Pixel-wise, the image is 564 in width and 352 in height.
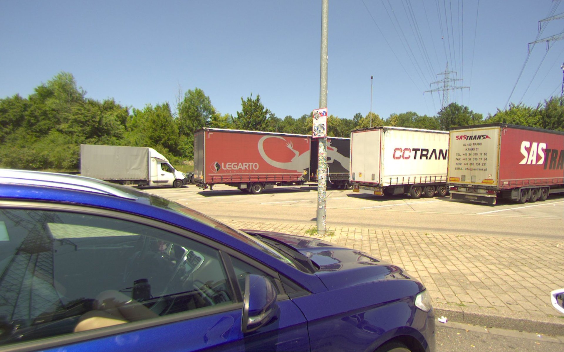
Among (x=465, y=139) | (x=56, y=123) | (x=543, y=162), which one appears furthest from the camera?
(x=56, y=123)

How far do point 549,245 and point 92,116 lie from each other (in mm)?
42677

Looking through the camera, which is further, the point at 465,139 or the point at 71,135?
the point at 71,135

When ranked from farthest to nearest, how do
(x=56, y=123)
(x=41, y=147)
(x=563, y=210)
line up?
(x=56, y=123) → (x=41, y=147) → (x=563, y=210)

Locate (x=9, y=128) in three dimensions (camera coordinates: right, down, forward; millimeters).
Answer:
(-35293, -6108, 37163)

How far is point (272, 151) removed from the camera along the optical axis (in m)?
19.6

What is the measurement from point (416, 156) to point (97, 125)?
121 ft

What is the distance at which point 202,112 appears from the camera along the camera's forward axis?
41.4 meters

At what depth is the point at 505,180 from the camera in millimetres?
14826

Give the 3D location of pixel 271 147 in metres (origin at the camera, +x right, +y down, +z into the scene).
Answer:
(-0.88, -1.99, 19.49)

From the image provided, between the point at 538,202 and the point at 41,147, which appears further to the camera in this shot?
the point at 41,147

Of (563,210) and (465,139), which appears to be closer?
(563,210)

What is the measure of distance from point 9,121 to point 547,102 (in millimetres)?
69675

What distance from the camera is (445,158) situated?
16015 millimetres

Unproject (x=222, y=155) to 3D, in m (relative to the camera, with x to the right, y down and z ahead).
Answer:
(-3.83, -1.32, 17.88)

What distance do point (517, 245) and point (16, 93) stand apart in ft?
179

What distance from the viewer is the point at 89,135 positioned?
3618cm

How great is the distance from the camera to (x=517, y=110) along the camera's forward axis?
38167 mm

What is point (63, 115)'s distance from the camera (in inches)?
1481

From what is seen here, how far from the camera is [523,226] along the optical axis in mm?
8559

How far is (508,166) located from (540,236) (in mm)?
9676

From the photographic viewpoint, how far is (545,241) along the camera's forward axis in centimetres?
606

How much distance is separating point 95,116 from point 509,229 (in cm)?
4193
